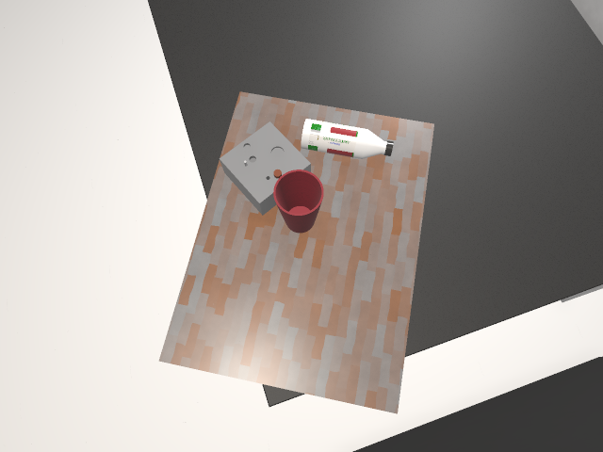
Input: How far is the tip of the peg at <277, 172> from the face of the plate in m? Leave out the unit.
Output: 0.009
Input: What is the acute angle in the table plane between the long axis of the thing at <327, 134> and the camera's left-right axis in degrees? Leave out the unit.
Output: 12
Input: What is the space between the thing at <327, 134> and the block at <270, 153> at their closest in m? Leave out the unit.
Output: 0.021
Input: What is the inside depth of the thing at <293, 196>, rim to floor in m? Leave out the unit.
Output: 0.125
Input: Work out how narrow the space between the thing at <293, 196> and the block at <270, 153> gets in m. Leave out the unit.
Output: 0.018
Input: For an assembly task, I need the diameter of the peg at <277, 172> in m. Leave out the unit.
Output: 0.015
